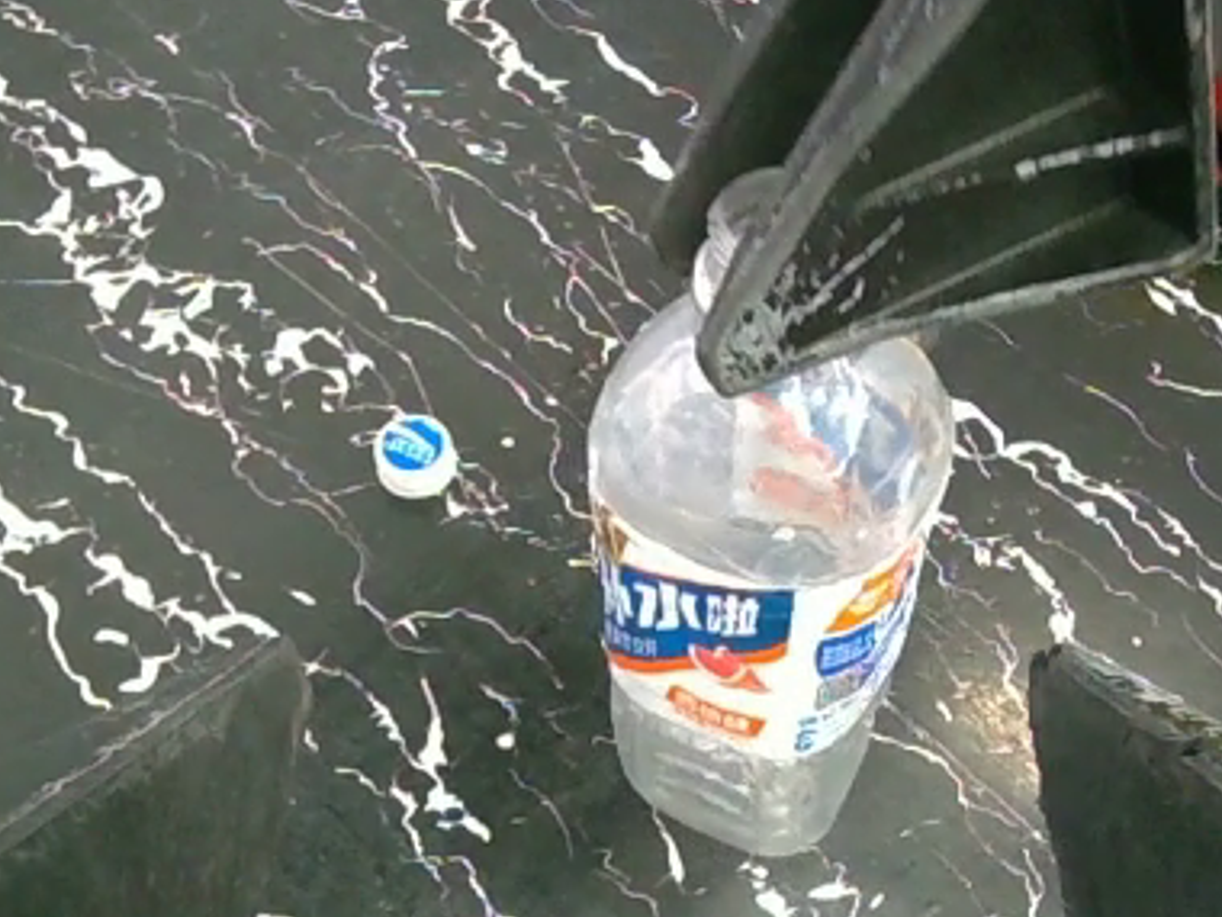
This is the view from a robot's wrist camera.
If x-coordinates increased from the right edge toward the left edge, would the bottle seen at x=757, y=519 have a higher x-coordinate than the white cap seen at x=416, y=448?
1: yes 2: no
2
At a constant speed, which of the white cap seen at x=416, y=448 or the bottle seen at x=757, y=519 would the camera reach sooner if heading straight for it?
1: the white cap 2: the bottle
2
